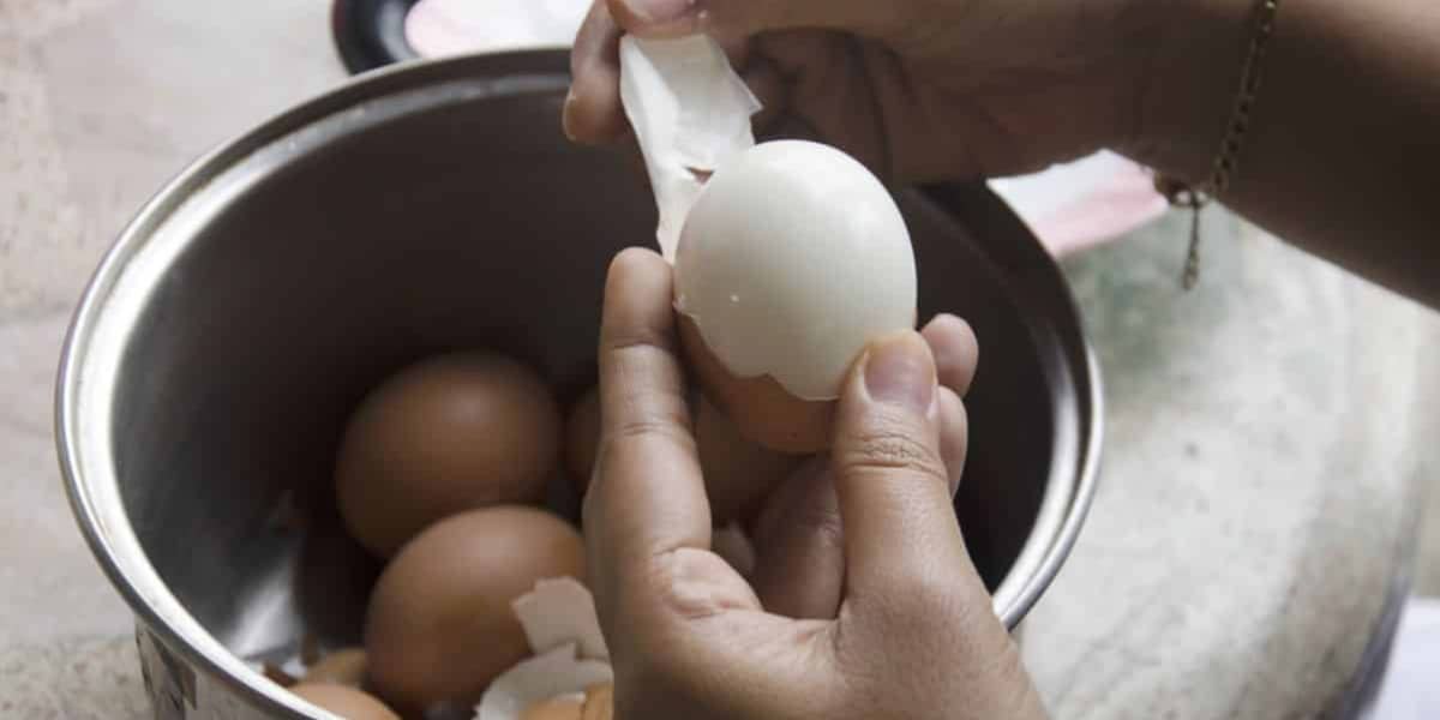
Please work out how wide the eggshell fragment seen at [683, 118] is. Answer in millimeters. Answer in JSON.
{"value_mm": 23}
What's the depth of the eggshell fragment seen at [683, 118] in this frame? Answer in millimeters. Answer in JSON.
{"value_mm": 393}
